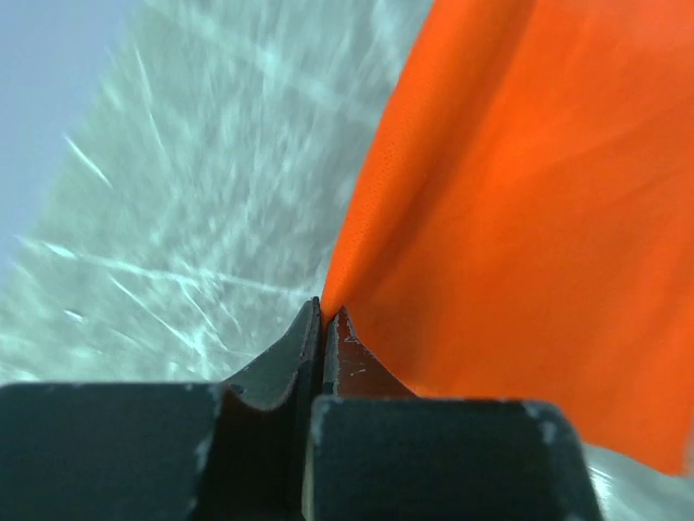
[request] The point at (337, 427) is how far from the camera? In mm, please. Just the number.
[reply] 32
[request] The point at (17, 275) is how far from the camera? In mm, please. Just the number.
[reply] 345
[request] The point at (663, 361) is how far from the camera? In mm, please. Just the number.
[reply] 179
